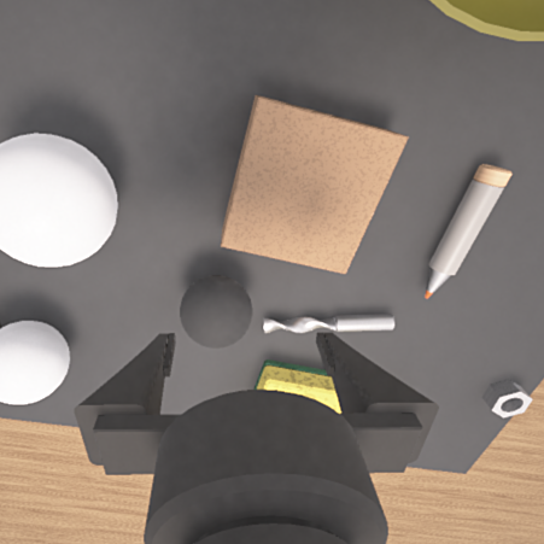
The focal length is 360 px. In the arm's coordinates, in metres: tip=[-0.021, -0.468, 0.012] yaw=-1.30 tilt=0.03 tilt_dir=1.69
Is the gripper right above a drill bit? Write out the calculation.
Drill bit: pixel (334, 322)
Going straight down, the gripper lands at: (241, 249)
Error right in the picture ≈ 0.068 m
Error up in the picture ≈ -0.053 m
Picture right, in the arm's axes = (cos(yaw), sin(yaw)) = (cos(-1.30), sin(-1.30)) = (0.267, -0.964)
Picture up, in the arm's axes = (-sin(yaw), cos(yaw)) = (0.964, 0.267)
Move = error right × picture right + error up × picture up = 0.068 × (0.267, -0.964) + (-0.053) × (0.964, 0.267) = (-0.033, -0.080) m
Target = tip + move = (-0.021, -0.468) + (-0.033, -0.080) = (-0.054, -0.548) m
Distance to move = √((-0.033)² + (-0.080)²) = 0.087 m
Lined up (within 0.02 m)? 0.087 ≥ 0.02, so no
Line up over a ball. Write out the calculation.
Ball: pixel (216, 311)
Going straight down, the gripper lands at: (241, 249)
Error right in the picture ≈ -0.015 m
Error up in the picture ≈ -0.020 m
Picture right, in the arm's axes = (cos(yaw), sin(yaw)) = (cos(-1.30), sin(-1.30)) = (0.267, -0.964)
Picture up, in the arm's axes = (-sin(yaw), cos(yaw)) = (0.964, 0.267)
Move = error right × picture right + error up × picture up = -0.015 × (0.267, -0.964) + (-0.020) × (0.964, 0.267) = (-0.023, 0.009) m
Target = tip + move = (-0.021, -0.468) + (-0.023, 0.009) = (-0.044, -0.459) m
Distance to move = √((-0.023)² + 0.009²) = 0.025 m
Lined up before the move (within 0.02 m)? 0.025 ≥ 0.02, so no
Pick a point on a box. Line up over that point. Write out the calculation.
Box: pixel (308, 185)
Going straight down, the gripper lands at: (241, 249)
Error right in the picture ≈ 0.034 m
Error up in the picture ≈ 0.051 m
Picture right, in the arm's axes = (cos(yaw), sin(yaw)) = (cos(-1.30), sin(-1.30)) = (0.267, -0.964)
Picture up, in the arm's axes = (-sin(yaw), cos(yaw)) = (0.964, 0.267)
Move = error right × picture right + error up × picture up = 0.034 × (0.267, -0.964) + 0.051 × (0.964, 0.267) = (0.058, -0.019) m
Target = tip + move = (-0.021, -0.468) + (0.058, -0.019) = (0.037, -0.487) m
Distance to move = √(0.058² + (-0.019)²) = 0.061 m
Lined up before the move (within 0.02 m)? 0.061 ≥ 0.02, so no
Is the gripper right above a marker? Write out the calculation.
Marker: pixel (466, 223)
Going straight down, the gripper lands at: (241, 249)
Error right in the picture ≈ 0.131 m
Error up in the picture ≈ 0.025 m
Picture right, in the arm's axes = (cos(yaw), sin(yaw)) = (cos(-1.30), sin(-1.30)) = (0.267, -0.964)
Picture up, in the arm's axes = (-sin(yaw), cos(yaw)) = (0.964, 0.267)
Move = error right × picture right + error up × picture up = 0.131 × (0.267, -0.964) + 0.025 × (0.964, 0.267) = (0.059, -0.120) m
Target = tip + move = (-0.021, -0.468) + (0.059, -0.120) = (0.038, -0.588) m
Distance to move = √(0.059² + (-0.120)²) = 0.134 m
Lined up (within 0.02 m)? 0.134 ≥ 0.02, so no
